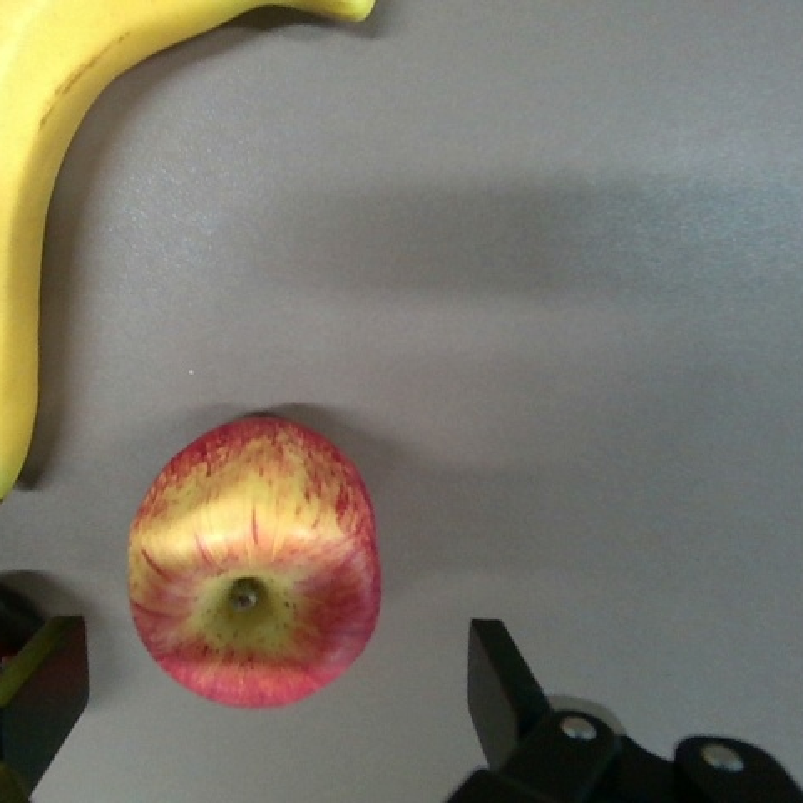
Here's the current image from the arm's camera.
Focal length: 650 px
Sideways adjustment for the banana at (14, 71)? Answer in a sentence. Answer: With respect to the gripper tips, the lateral displacement of the banana at (14, 71) is 0.063 meters left.
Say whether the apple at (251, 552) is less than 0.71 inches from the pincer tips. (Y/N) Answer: N
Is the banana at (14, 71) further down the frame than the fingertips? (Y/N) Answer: N.
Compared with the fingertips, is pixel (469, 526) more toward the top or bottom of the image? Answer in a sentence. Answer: Pixel (469, 526) is nearer the top of the image than the fingertips.
